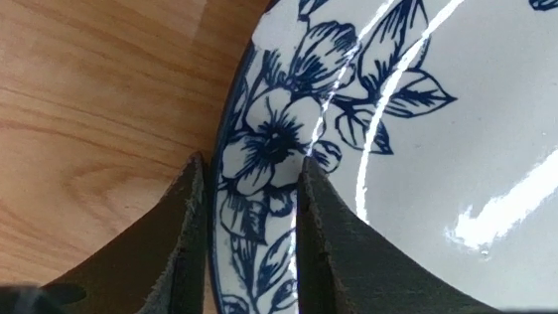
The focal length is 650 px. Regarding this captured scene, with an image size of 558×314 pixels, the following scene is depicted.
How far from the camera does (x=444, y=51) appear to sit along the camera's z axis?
143mm

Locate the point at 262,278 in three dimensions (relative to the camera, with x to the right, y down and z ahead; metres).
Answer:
(-0.004, 0.028, 0.156)

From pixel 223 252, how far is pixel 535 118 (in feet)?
0.261

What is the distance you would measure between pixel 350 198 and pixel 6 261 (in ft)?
0.267

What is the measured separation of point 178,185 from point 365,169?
0.050 m

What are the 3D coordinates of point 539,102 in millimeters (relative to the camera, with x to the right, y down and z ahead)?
(61, -13, 152)

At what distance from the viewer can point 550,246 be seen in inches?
6.72

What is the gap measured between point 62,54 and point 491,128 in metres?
0.099

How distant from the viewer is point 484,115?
15.2cm

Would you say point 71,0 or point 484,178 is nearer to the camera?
point 71,0

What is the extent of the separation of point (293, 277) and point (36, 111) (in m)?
0.071

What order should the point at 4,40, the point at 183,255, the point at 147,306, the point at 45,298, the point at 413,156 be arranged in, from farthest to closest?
the point at 413,156 → the point at 4,40 → the point at 183,255 → the point at 147,306 → the point at 45,298

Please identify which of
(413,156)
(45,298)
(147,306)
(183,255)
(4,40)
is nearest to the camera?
(45,298)

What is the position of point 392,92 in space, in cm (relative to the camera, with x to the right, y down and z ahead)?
(2.6, -1.5, 14.6)

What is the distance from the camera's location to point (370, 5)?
134mm

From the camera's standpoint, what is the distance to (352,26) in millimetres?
135

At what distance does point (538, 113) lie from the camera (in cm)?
15.3

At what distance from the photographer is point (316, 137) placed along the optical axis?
14.6 centimetres

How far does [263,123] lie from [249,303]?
46mm

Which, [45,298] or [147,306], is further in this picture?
[147,306]

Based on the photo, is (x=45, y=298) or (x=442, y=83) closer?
(x=45, y=298)

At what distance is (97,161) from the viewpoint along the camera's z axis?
0.145 meters

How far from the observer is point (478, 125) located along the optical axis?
15.3cm
